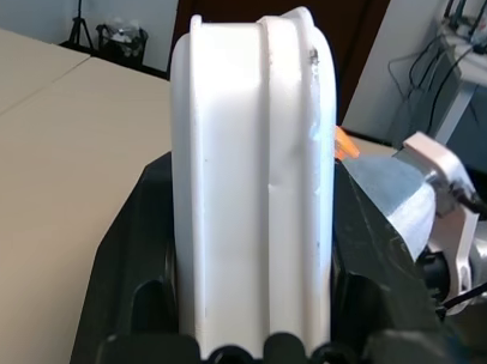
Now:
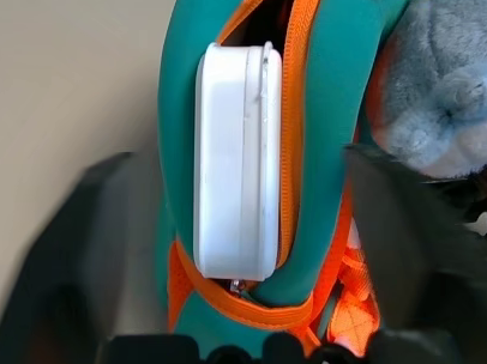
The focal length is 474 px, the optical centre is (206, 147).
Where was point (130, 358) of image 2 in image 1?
on the gripper
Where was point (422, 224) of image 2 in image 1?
on the gripper
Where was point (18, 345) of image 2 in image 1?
on the gripper
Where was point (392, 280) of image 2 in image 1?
on the gripper
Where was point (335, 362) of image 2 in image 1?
on the gripper
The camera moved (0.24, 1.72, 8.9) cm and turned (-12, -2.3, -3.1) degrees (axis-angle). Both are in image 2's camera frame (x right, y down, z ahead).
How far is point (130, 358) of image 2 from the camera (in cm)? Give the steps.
Same point in image 1: it moves with the camera, so can't triangulate
Depth: about 6.2 cm
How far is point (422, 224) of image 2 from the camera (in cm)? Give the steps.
Same point in image 1: it moves with the camera, so can't triangulate
Depth: about 8.5 cm
